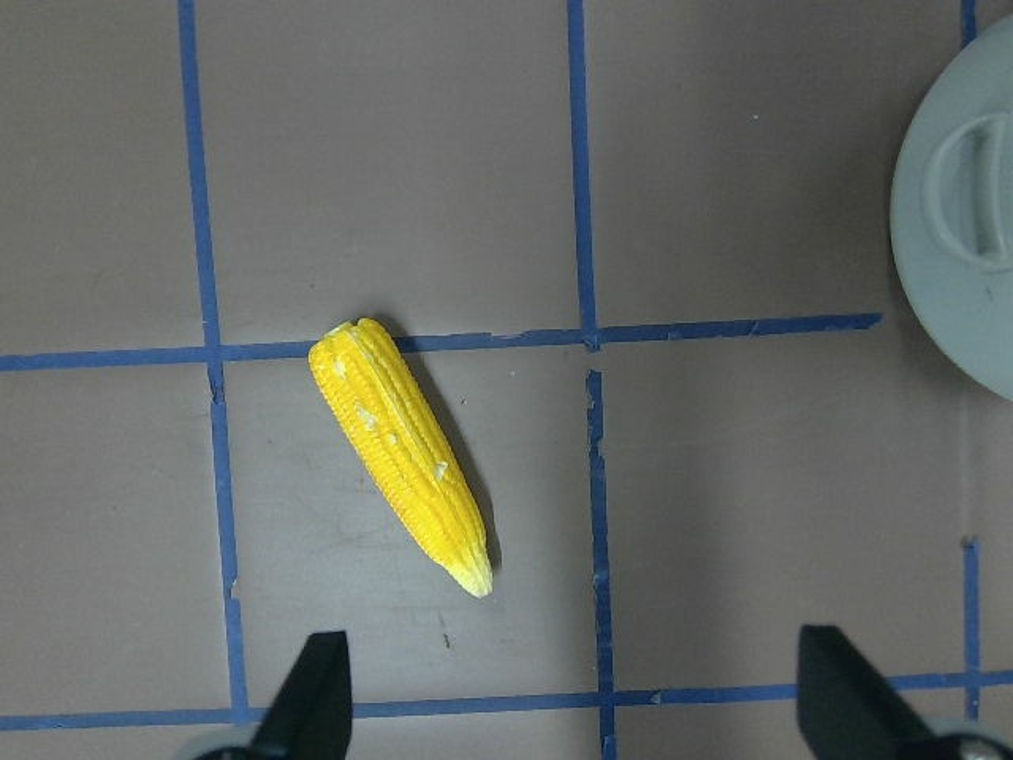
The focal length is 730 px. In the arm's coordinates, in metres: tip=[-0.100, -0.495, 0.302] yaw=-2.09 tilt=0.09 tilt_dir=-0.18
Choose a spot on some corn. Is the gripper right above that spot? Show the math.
Corn: pixel (404, 458)
Going straight down, the gripper lands at: (549, 459)
Gap right in the image ~ -0.084 m
Gap up in the image ~ 0.008 m
Image right, in the arm's axes = (cos(yaw), sin(yaw)) = (cos(-2.09), sin(-2.09)) = (-0.496, -0.868)
Image up, in the arm's axes = (-sin(yaw), cos(yaw)) = (0.868, -0.496)
Move = gap right * image right + gap up * image up = -0.084 * (-0.496, -0.868) + 0.008 * (0.868, -0.496) = (0.049, 0.069) m
Goal = tip + move = (-0.100, -0.495) + (0.049, 0.069) = (-0.051, -0.426) m
Length of the move = sqrt(0.049**2 + 0.069**2) = 0.085 m
Lined up (within 0.02 m)? 0.085 >= 0.02, so no
